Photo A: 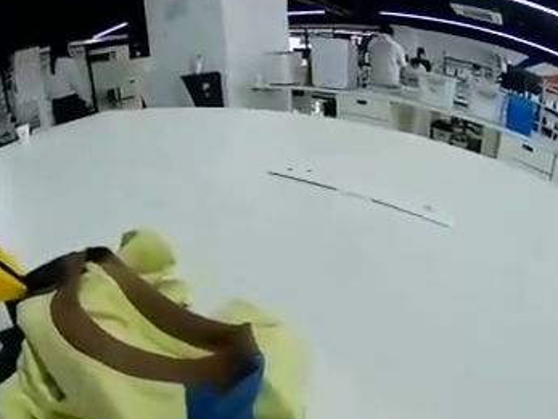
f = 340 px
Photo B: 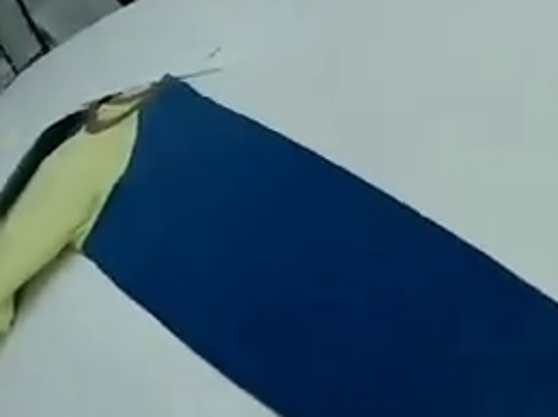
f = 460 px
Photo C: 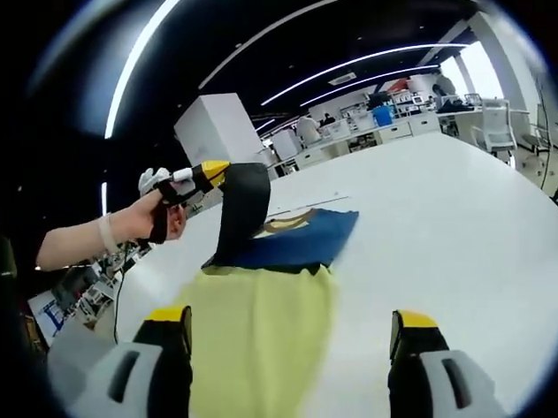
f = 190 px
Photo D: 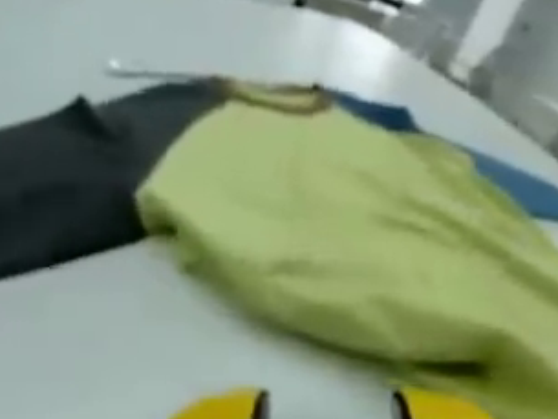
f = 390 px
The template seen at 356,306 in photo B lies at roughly 0.17 m from the camera.
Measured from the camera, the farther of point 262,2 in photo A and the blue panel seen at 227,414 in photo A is point 262,2 in photo A.
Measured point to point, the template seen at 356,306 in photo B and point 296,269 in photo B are 0.04 m apart.
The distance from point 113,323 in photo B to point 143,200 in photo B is 0.09 m.
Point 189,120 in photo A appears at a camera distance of 1.11 m.
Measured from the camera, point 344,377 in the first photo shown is 0.20 m away.
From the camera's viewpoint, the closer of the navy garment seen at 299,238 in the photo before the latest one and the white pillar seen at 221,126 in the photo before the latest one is the navy garment.
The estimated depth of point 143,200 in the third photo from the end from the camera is 0.30 m.
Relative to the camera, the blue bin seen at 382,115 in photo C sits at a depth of 1.84 m.
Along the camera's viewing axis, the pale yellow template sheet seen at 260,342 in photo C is 0.16 m out.
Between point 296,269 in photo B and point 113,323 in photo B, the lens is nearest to point 296,269 in photo B.
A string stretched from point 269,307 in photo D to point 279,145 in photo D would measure 0.16 m.
